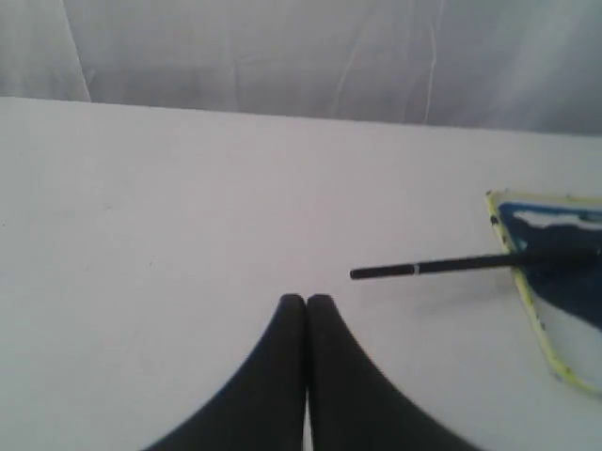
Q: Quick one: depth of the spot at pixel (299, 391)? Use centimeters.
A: around 8.3 centimeters
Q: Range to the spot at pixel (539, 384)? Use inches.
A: around 12.6 inches
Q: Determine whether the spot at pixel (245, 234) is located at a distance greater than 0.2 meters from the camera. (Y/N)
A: Y
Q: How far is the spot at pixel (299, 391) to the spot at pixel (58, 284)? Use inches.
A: around 14.2 inches
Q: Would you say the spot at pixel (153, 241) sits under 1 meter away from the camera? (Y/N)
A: Y
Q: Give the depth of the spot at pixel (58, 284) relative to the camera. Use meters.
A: around 0.384 meters
